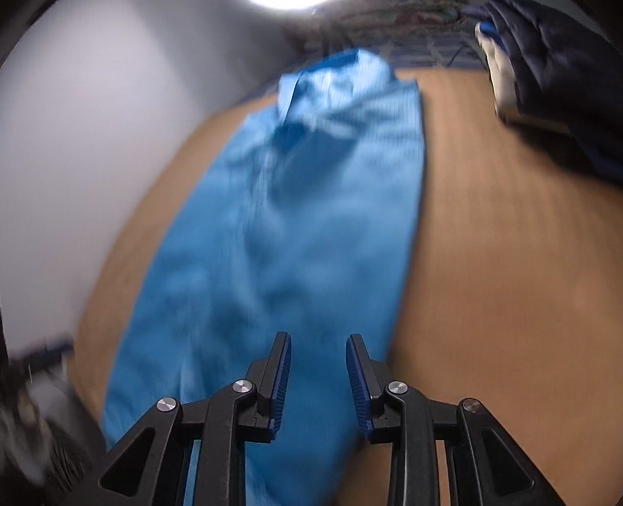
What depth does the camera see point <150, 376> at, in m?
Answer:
0.196 m
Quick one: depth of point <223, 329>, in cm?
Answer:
19.4 cm
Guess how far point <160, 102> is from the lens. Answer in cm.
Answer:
47.0 cm
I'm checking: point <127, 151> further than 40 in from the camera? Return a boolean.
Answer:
false
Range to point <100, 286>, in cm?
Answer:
37.4 cm
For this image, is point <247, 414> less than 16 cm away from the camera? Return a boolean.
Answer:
true
